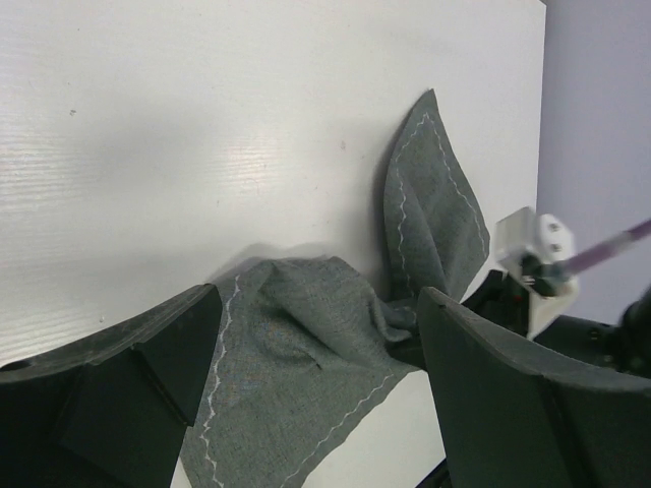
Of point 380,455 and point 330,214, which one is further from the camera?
point 380,455

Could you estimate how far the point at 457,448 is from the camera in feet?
0.333

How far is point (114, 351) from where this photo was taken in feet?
0.271

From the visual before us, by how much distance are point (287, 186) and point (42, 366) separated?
0.904ft

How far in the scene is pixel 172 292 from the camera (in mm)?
277

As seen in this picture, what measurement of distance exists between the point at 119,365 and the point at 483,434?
3.02 inches

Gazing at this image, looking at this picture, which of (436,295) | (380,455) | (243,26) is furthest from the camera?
(380,455)

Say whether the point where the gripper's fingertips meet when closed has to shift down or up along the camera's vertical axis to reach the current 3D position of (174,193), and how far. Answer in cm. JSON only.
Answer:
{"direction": "up", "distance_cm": 5.3}

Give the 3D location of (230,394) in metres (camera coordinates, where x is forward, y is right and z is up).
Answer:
(0.310, -0.078, -0.115)

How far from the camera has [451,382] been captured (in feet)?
0.348

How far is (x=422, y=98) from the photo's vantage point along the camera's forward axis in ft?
1.464

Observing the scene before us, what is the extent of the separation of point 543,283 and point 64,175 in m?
0.288

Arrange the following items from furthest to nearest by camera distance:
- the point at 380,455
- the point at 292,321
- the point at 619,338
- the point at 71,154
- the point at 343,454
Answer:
the point at 380,455
the point at 343,454
the point at 292,321
the point at 619,338
the point at 71,154

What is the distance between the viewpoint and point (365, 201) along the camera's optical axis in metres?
0.407

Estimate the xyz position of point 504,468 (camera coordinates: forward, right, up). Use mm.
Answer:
(76, 33, -42)

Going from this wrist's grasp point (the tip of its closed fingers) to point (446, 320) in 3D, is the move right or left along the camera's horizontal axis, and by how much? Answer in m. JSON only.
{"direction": "right", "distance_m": 0.037}

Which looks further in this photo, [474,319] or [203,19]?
[203,19]

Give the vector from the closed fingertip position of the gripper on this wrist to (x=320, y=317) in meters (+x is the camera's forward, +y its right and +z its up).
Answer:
(0.177, -0.003, -0.041)

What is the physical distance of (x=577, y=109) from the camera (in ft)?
2.342

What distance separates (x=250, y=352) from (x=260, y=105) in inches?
7.61

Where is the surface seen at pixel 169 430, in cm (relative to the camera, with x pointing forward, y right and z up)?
(10.4, -4.2, -4.8)

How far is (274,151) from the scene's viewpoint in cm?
32.4

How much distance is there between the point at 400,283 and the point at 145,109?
0.971ft

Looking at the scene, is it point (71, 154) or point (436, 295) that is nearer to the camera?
point (436, 295)

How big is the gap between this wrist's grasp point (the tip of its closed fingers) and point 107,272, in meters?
0.166

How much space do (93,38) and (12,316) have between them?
164 millimetres

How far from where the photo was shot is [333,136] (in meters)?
0.366
